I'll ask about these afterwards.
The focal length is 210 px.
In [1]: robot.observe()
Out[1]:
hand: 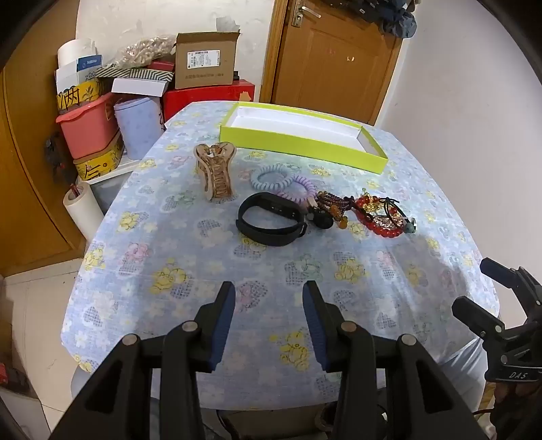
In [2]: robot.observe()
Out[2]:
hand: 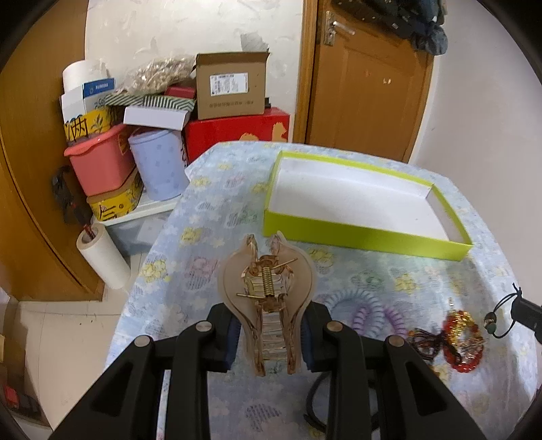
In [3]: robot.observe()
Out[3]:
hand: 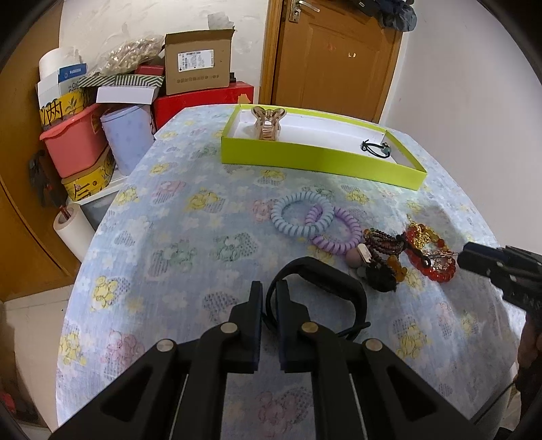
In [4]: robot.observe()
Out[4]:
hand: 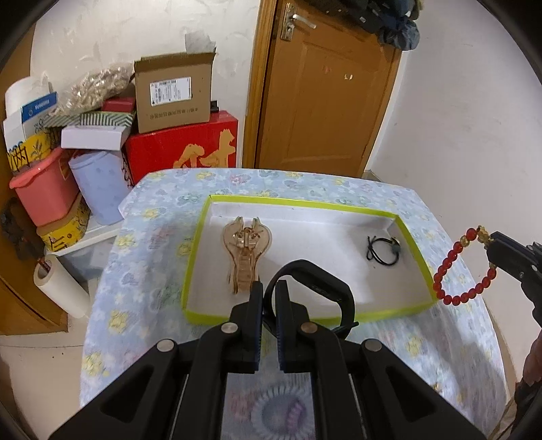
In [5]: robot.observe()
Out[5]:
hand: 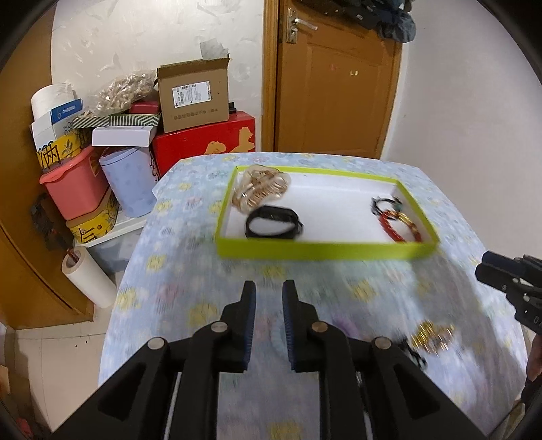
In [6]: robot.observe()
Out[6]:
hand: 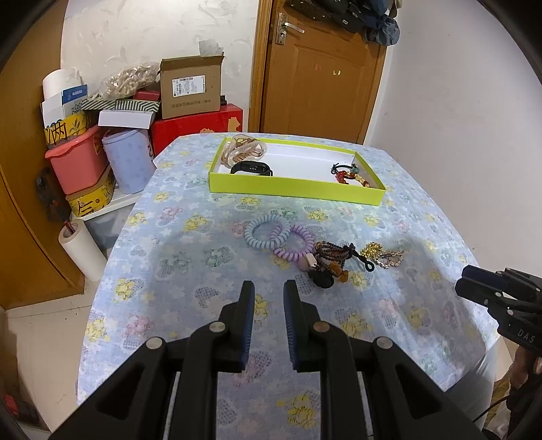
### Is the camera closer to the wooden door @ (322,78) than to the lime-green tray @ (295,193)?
no

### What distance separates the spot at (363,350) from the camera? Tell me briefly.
Depth: 67mm.

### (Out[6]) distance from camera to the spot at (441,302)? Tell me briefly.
Estimated at 188mm.

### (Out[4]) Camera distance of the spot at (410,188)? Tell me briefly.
1119mm.

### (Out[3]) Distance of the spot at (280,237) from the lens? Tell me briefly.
165mm or so.

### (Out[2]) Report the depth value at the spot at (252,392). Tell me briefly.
About 110mm from the camera.

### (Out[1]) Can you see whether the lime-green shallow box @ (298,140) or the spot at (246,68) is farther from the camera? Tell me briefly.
The spot at (246,68) is farther.

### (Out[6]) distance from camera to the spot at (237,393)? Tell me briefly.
Approximately 123mm.

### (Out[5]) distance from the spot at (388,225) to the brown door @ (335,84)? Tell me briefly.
About 943mm apart.

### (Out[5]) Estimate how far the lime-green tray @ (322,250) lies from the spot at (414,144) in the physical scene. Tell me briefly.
It comes to 1397mm.

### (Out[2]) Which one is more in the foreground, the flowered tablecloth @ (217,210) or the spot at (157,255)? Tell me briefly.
The spot at (157,255) sits closer.

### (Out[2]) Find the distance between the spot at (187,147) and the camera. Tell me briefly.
Its depth is about 672mm.

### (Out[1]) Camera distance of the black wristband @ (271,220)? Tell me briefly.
The camera is 211mm from the black wristband @ (271,220).

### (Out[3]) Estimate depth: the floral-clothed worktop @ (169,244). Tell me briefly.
150mm, roughly.

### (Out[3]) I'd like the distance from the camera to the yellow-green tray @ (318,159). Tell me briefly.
221mm.

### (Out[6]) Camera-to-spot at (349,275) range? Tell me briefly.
It's about 214mm away.

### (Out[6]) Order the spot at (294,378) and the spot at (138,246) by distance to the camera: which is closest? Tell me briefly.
That would be the spot at (294,378).

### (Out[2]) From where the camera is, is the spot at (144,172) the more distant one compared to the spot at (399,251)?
yes

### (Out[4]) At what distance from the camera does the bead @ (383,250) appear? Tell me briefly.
About 261mm from the camera.

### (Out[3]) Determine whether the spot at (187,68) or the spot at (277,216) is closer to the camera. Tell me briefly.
The spot at (277,216) is closest.

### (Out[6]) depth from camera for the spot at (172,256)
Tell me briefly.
The camera is 210mm from the spot at (172,256).

